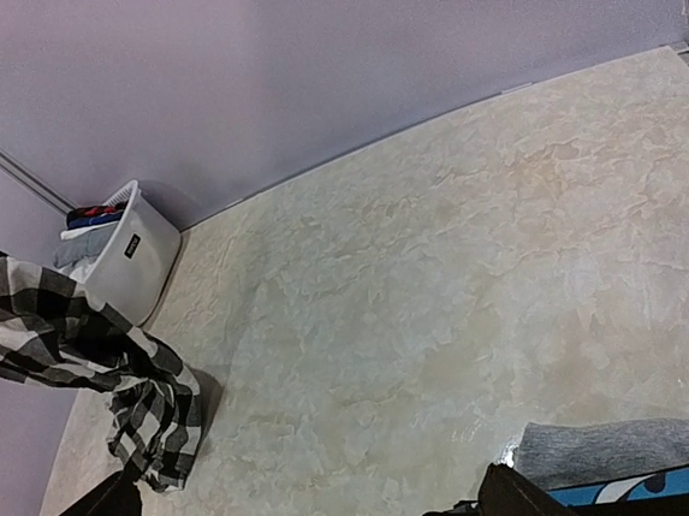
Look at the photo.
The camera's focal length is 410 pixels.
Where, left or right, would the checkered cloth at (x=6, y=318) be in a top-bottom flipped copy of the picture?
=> Left.
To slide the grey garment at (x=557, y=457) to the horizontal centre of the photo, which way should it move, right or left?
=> Left.
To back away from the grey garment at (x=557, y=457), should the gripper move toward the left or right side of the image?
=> Left.
